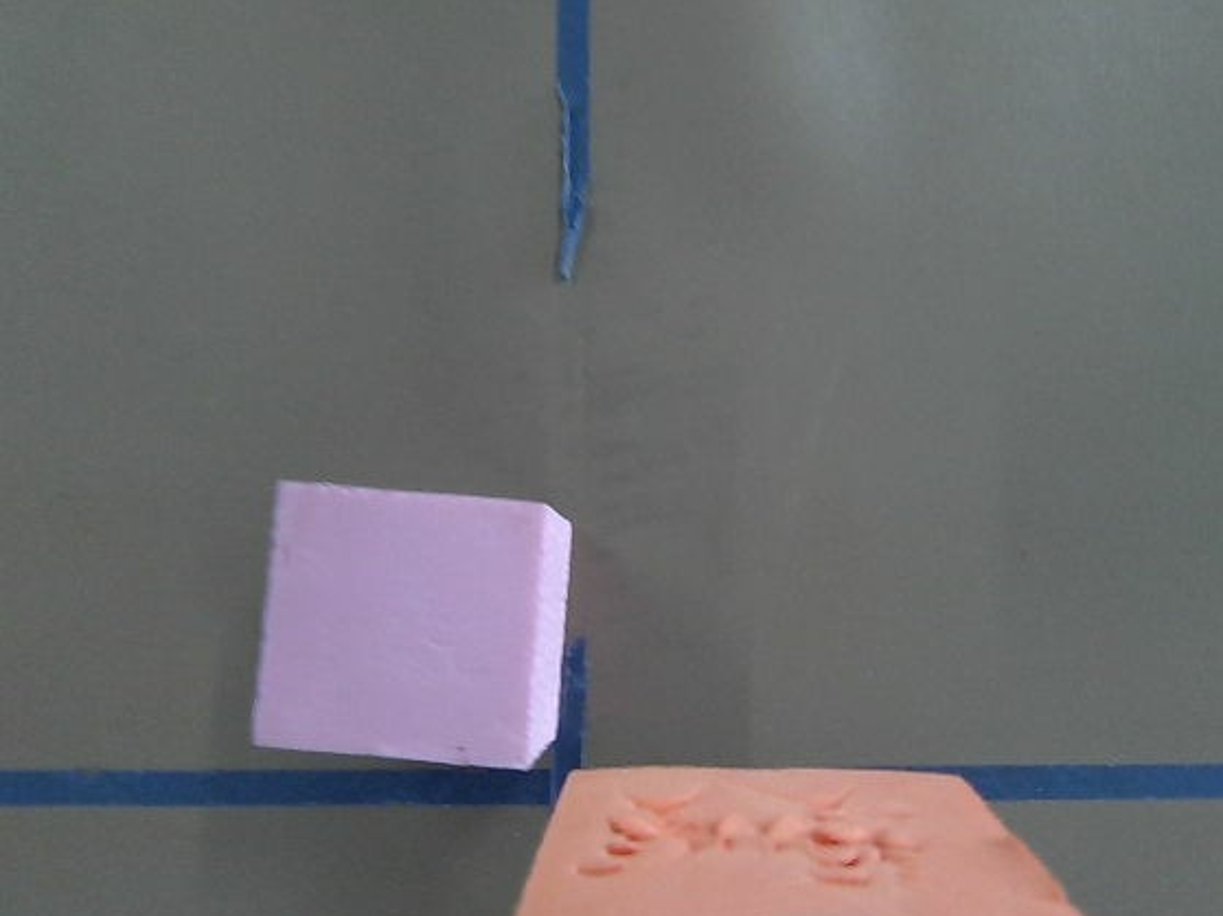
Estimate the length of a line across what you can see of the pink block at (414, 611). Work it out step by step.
True size ≈ 5.9 cm
Endpoints: (402, 757), (425, 495)
Size in the image = √((425 - 402)² + (757 - 495)²) = 263 px
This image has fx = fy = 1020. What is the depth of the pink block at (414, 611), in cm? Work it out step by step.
Depth = focal length · true size / size in the image = 1020 · 5.9 / 263 = 22.9 cm
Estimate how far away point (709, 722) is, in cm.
29.0
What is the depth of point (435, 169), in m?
0.304
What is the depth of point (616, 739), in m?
0.289
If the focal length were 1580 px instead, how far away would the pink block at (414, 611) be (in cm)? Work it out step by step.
Depth = focal length · true size / size in the image = 1580 · 5.9 / 263 = 35.4 cm
